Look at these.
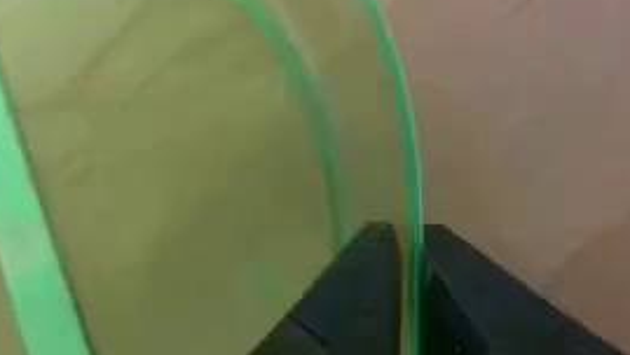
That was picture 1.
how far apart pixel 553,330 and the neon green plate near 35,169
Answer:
10 centimetres
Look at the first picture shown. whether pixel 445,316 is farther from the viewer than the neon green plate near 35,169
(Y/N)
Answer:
N
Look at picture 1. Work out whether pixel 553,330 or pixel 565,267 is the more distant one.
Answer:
pixel 565,267
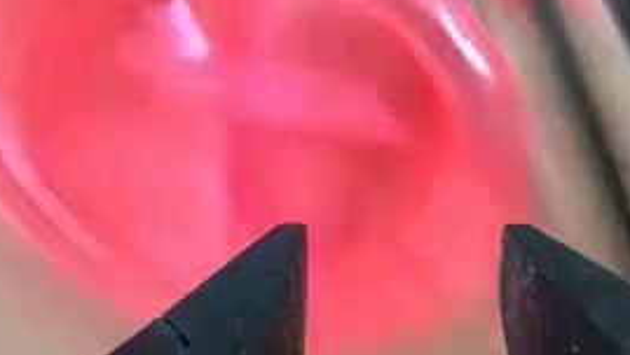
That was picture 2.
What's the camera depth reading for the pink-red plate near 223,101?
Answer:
23 centimetres
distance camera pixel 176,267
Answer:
19 centimetres
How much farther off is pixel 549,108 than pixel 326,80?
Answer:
25 centimetres
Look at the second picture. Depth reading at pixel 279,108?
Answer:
23 centimetres
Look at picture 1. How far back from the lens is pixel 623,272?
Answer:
11 centimetres
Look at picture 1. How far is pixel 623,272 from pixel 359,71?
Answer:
5 centimetres
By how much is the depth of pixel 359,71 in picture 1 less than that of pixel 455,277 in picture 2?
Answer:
9 centimetres
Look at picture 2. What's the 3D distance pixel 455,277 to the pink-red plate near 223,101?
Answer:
8 centimetres
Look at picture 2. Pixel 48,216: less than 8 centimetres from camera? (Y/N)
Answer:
N
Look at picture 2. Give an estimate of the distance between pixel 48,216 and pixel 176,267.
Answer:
3 centimetres
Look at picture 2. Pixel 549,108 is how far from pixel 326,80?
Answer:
29 centimetres
